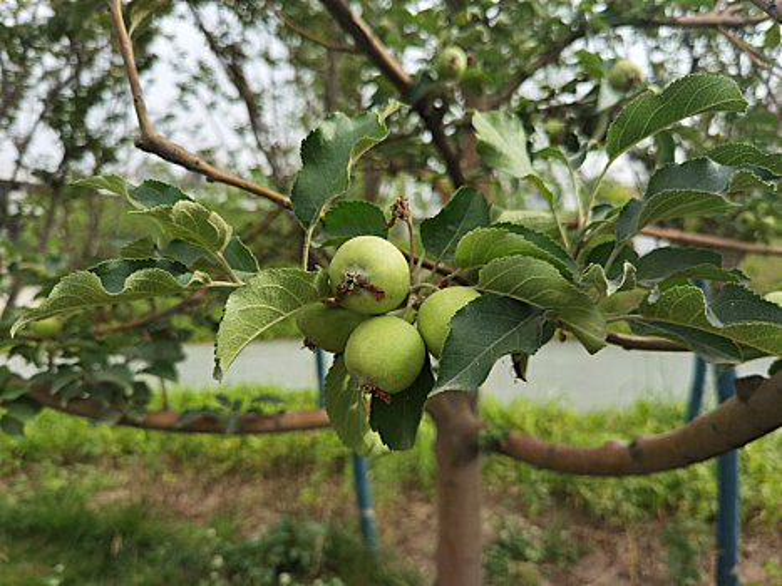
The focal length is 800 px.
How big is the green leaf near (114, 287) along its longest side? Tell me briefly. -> Judging from the image, the green leaf near (114, 287) is about 0.095 metres long.
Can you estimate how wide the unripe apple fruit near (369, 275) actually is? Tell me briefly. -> The real width of the unripe apple fruit near (369, 275) is roughly 0.040 metres.
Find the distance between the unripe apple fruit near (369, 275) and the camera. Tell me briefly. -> The unripe apple fruit near (369, 275) sits 0.387 metres from the camera.
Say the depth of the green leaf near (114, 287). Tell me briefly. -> The depth of the green leaf near (114, 287) is 0.399 metres.
